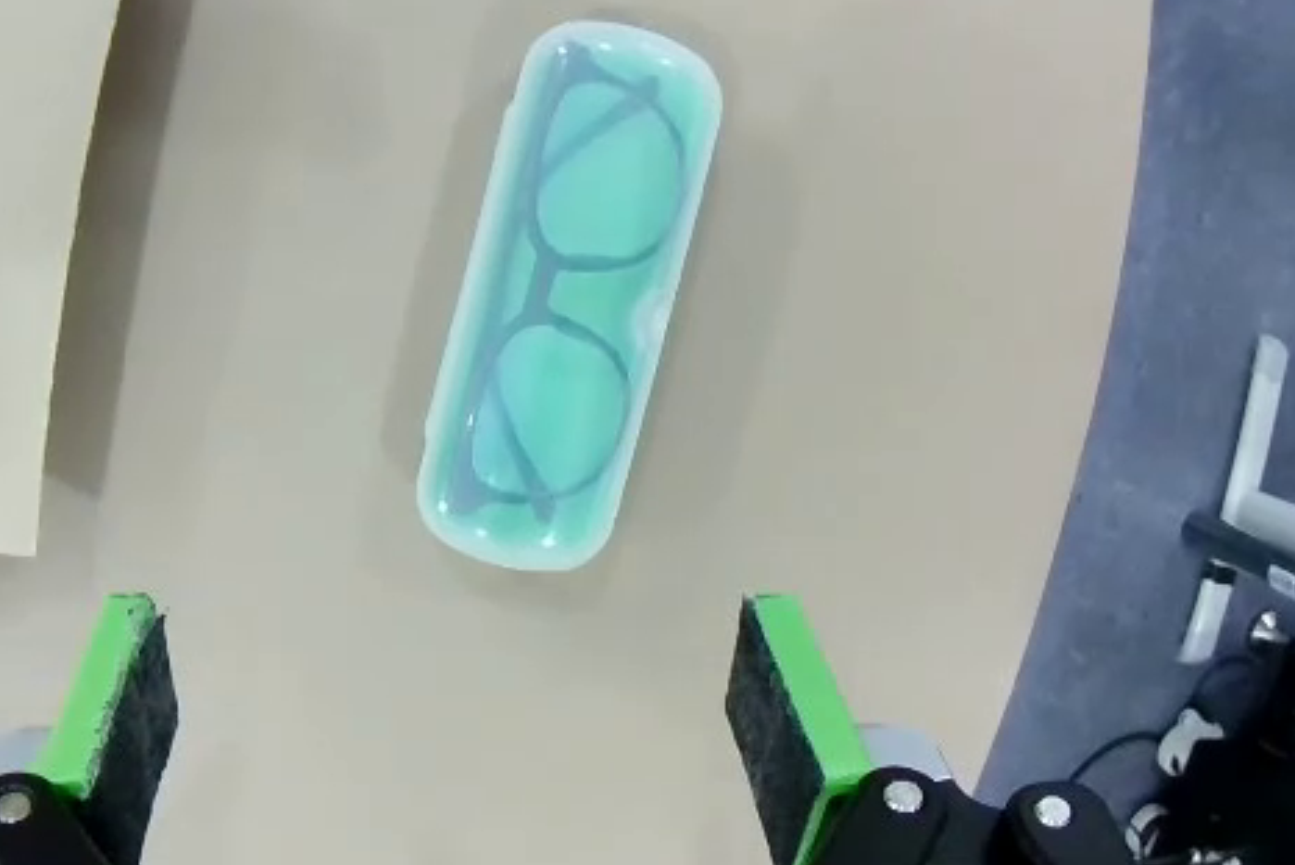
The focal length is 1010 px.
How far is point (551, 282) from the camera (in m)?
0.298
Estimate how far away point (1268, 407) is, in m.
1.192
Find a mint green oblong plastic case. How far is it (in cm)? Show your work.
Position in the image: (540, 401)
Edge pixels: (498, 562), (635, 29)
Apparent size = √((635 - 498)² + (562 - 29)²) = 550 px
Real size ≈ 17.1 cm
Depth = focal length · real size / apparent size = 1010 · 17.1 / 550 = 31.4 cm
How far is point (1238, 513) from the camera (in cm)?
118.8
